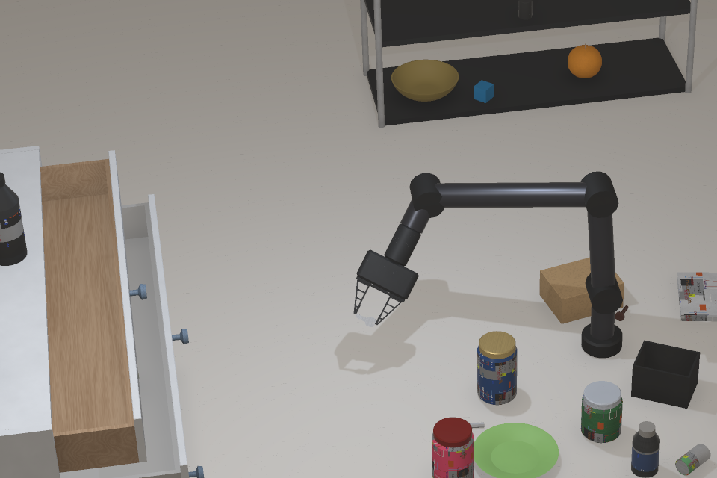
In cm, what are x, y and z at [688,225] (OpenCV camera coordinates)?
(69.9, -2.9, 438.2)

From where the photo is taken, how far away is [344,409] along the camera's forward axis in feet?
12.93

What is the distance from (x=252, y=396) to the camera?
156.80 inches

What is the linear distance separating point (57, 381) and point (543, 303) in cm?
119.8

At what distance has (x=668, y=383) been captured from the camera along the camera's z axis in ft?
12.76

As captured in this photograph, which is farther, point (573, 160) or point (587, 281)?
point (573, 160)

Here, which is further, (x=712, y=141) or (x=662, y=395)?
(x=712, y=141)

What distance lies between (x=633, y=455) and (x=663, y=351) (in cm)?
28.3

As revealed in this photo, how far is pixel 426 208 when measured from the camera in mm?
3941

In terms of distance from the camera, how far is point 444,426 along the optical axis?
146.29 inches

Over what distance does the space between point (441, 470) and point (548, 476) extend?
7.95 inches

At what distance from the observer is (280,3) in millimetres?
5213

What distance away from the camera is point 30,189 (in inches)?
142.71

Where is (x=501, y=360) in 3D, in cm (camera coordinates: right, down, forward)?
(26.7, 22.7, 386.8)

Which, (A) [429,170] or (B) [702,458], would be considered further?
(A) [429,170]

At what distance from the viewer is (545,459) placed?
3.79 m

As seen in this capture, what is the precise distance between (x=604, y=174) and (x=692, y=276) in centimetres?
46.4
